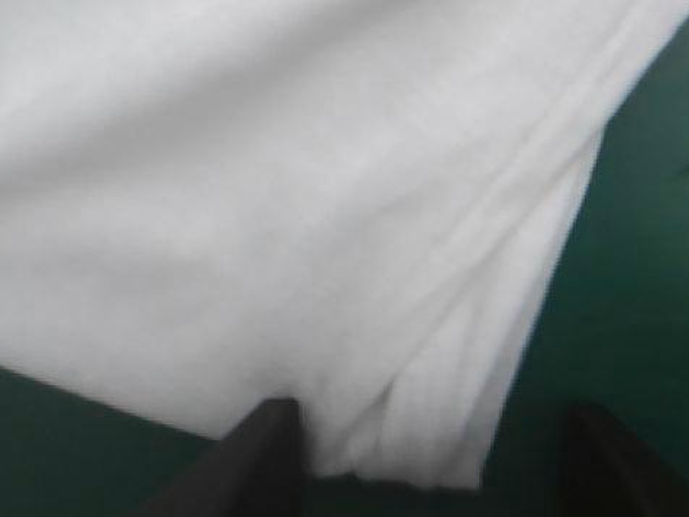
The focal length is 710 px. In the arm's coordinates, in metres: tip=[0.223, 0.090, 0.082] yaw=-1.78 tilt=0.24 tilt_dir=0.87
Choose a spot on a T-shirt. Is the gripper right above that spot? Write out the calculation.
T-shirt: at (255, 171)
Going straight down, the gripper lands at: (434, 455)
Offset right in the image ≈ -0.028 m
Offset up in the image ≈ 0.047 m
Image right, in the arm's axes = (cos(yaw), sin(yaw)) = (cos(-1.78), sin(-1.78)) = (-0.208, -0.978)
Image up, in the arm's axes = (-sin(yaw), cos(yaw)) = (0.978, -0.208)
Move = offset right × image right + offset up × image up = -0.028 × (-0.208, -0.978) + 0.047 × (0.978, -0.208) = (0.052, 0.018) m
Target = tip + move = (0.223, 0.090) + (0.052, 0.018) = (0.275, 0.108) m
Distance to move = √(0.052² + 0.018²) = 0.055 m
Lined up (within 0.02 m)? 0.055 ≥ 0.02, so no
